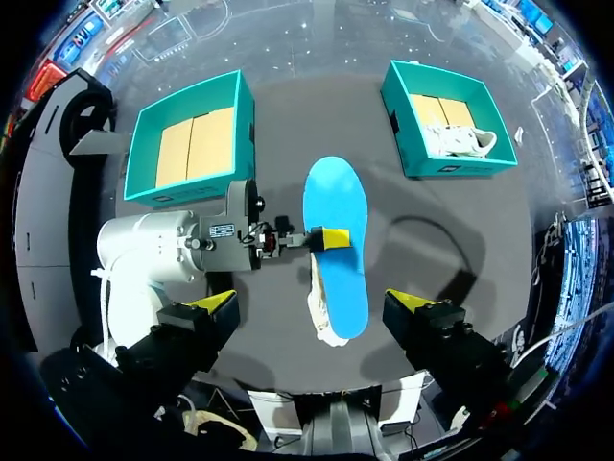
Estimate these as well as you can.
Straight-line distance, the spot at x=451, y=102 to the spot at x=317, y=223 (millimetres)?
around 685 mm
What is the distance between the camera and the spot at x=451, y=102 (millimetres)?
around 498 mm
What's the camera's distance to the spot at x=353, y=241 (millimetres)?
around 256 mm
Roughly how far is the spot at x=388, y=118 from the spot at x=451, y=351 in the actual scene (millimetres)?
around 605 mm
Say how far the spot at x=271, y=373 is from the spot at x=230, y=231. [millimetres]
around 504 mm
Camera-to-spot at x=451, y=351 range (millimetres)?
around 45 mm
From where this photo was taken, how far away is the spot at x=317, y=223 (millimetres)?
around 256 mm
